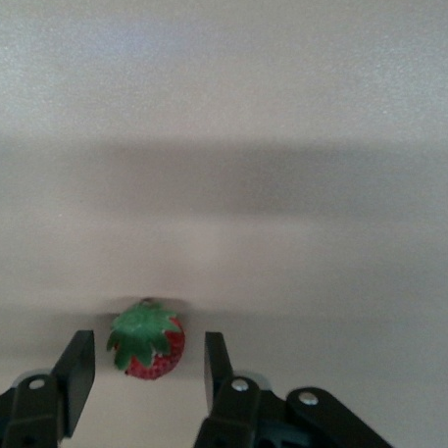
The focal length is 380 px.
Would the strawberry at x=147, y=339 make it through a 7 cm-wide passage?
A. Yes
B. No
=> A. Yes
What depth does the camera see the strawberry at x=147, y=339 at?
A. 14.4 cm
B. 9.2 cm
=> A. 14.4 cm
